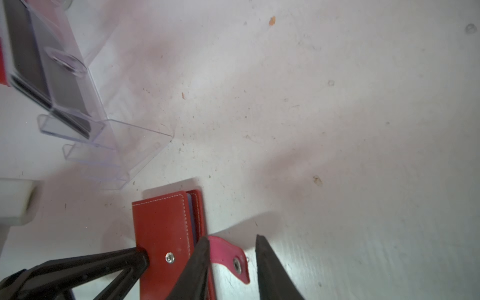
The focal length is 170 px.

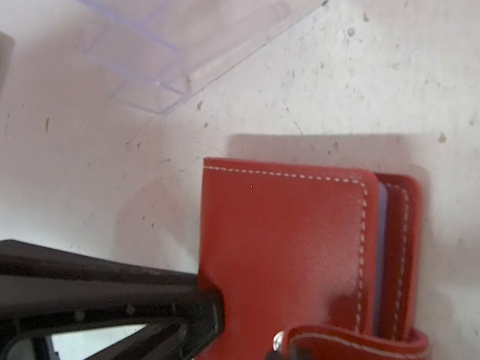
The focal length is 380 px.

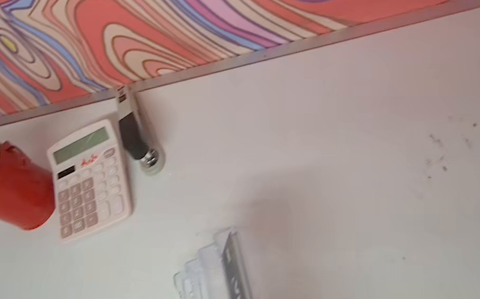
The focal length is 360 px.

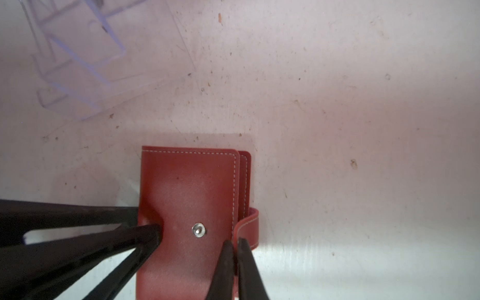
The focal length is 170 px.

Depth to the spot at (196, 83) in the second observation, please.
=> about 6.7 inches
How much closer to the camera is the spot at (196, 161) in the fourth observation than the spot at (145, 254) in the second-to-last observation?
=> 12.8 inches
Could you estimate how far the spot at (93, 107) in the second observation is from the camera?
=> about 9.0 inches
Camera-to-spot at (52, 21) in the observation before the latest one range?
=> about 19.9 inches
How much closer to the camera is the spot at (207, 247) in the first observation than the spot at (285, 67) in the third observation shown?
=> 16.5 inches
